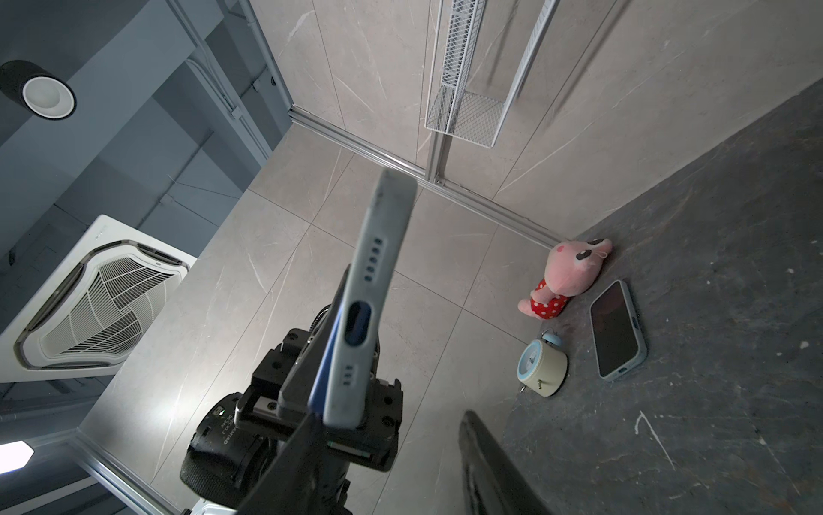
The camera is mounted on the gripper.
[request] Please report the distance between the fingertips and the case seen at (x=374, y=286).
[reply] around 50mm
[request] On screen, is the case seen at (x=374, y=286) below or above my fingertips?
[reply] above
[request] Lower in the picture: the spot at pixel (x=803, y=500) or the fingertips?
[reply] the spot at pixel (x=803, y=500)
